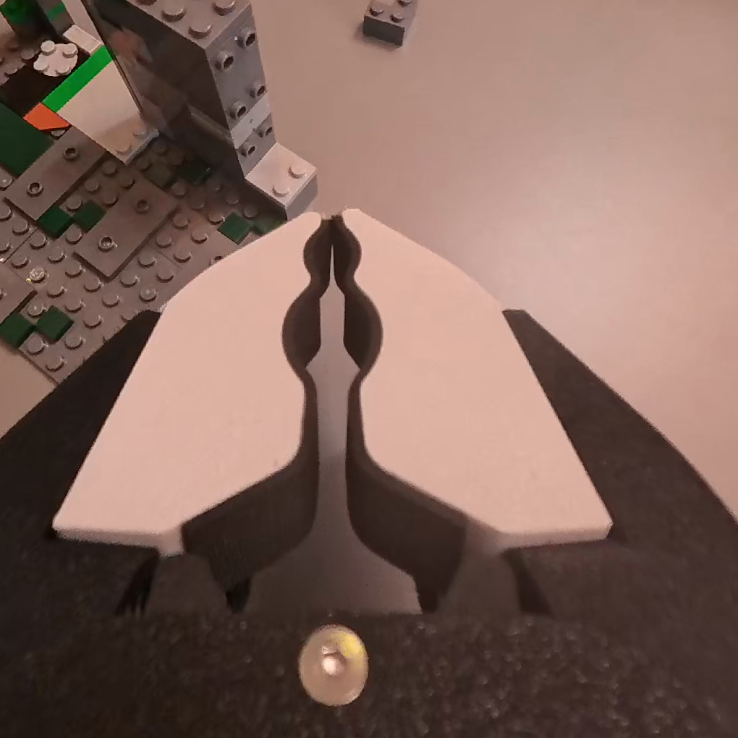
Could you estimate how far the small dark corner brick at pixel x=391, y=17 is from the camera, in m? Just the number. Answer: 0.190
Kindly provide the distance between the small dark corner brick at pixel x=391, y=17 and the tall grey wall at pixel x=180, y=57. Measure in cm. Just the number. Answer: 10.0
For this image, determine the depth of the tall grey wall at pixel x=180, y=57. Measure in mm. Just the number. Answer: 123
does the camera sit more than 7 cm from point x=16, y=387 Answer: Yes.
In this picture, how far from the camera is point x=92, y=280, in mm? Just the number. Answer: 173
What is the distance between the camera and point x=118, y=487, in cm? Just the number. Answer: 7.1
